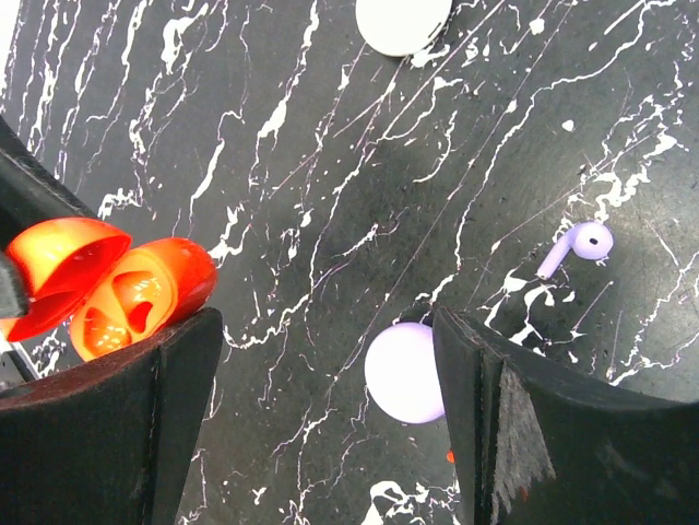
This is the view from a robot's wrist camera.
Query: How far off is the spot at (x=335, y=277) from whoever took this picture? Round it.
Result: About 25 cm.
Query: please estimate depth for the spot at (x=268, y=23)
Round it.
Result: About 27 cm.
Query: Range to the spot at (x=656, y=307)? Round it.
Result: About 17 cm.
Query: From the camera, how far is the spot at (x=172, y=165)? Round it.
Result: About 32 cm.
Query: What depth would a depth sensor at the camera report for the spot at (x=558, y=174)? Round it.
Result: About 19 cm.
